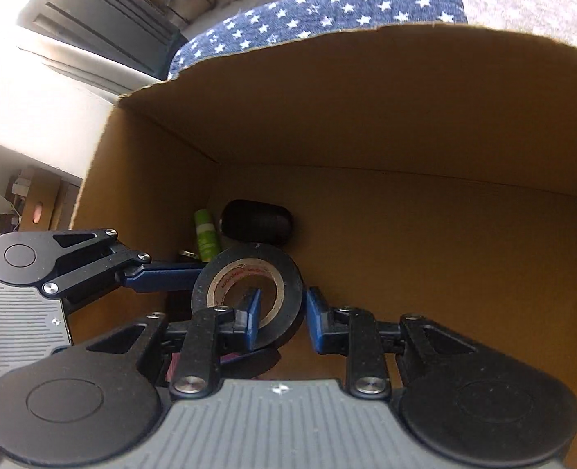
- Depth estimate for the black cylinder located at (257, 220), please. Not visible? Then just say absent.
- 21.4 cm
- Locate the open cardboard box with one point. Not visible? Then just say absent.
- (399, 107)
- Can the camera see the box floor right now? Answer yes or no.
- yes
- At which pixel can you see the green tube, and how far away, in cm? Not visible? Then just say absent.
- (206, 234), 23.3 cm
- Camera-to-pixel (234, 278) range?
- 16.1 cm
